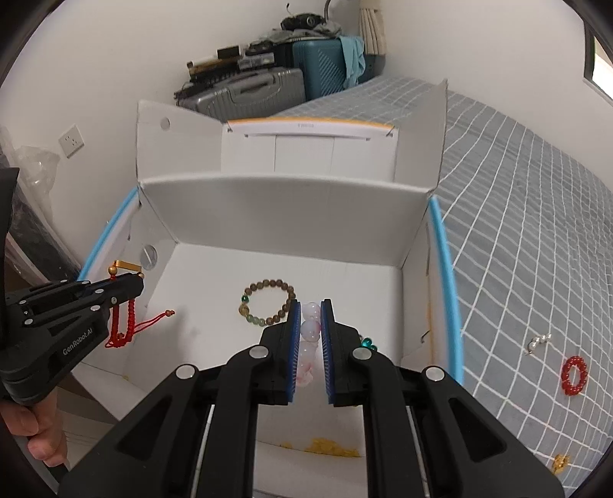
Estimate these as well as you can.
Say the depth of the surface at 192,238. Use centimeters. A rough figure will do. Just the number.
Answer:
31
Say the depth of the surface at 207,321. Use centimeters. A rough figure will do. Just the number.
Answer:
25
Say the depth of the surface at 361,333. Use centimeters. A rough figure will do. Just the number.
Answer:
23
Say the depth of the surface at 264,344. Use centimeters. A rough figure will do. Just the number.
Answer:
8
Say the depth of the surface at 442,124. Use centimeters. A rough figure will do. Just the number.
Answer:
17
